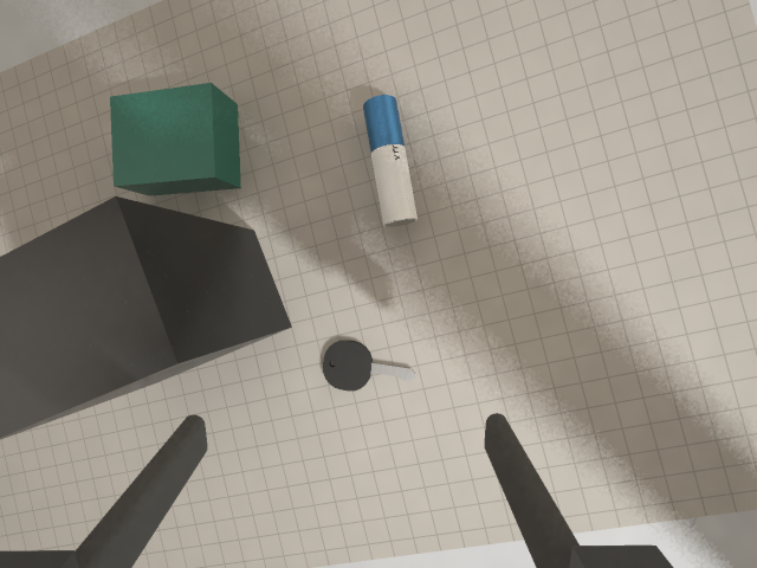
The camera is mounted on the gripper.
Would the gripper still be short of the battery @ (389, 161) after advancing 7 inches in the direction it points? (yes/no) no
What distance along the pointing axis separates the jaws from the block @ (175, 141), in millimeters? 98 millimeters
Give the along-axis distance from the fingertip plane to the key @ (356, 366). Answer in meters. 0.076 meters
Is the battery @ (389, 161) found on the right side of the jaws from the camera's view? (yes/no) yes
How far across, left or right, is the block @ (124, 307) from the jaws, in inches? 3.0 inches to the left
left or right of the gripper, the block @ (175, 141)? left
